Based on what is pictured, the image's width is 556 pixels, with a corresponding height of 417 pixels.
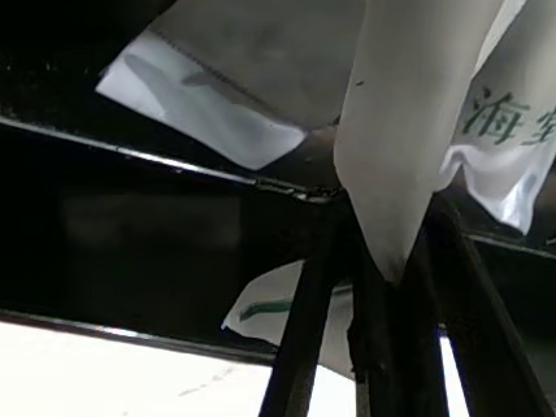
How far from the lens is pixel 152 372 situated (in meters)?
0.259

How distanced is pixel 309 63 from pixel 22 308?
0.223 feet

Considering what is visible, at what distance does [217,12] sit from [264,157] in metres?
0.038

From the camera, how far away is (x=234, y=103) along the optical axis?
16.7cm

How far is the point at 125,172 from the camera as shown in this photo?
0.178 meters

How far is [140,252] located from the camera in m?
0.167

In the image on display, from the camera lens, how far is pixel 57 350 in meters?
0.248

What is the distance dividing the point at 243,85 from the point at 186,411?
0.486 ft

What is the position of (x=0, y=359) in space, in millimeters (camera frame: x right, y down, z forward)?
(-81, 44, 250)

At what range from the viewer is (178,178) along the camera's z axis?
182mm

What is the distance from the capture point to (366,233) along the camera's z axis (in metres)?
0.122

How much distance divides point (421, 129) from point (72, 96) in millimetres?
83

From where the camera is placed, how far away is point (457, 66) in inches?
4.18

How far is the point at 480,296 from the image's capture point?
108 mm

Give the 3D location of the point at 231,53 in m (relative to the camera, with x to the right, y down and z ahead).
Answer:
(-0.009, -0.028, 0.157)

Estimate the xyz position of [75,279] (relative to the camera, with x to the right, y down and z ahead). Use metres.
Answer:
(-0.037, 0.013, 0.158)

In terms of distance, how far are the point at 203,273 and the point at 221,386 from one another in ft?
0.356

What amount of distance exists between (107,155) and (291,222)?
4.2cm
